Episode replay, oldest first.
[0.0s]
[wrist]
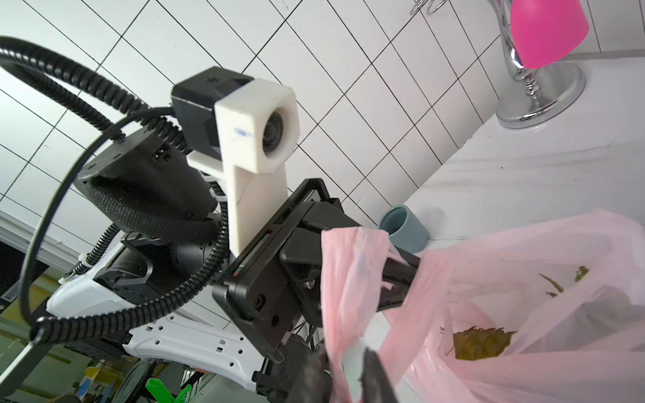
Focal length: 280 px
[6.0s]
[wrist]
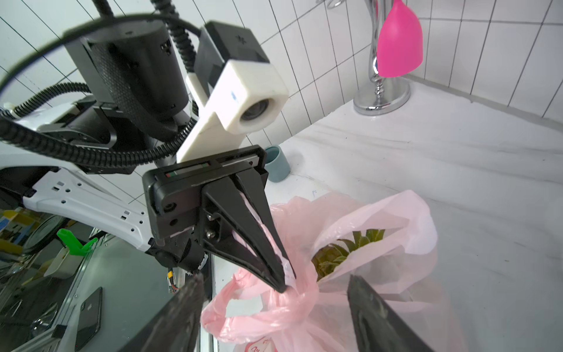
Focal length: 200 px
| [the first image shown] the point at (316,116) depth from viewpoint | 0.60 meters |
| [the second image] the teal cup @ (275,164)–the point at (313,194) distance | 0.12 meters |
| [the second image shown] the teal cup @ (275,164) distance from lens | 0.52 meters |
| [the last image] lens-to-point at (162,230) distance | 0.14 meters |
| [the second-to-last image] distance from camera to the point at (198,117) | 0.12 meters |
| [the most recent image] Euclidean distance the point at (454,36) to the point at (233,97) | 0.63 meters |
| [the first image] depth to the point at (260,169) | 0.12 meters |
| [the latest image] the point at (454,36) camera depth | 0.46 meters |
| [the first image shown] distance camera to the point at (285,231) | 0.16 meters |
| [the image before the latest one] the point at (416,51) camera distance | 0.60 meters |
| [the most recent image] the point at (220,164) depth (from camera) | 0.15 meters |
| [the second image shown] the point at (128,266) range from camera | 0.61 meters |
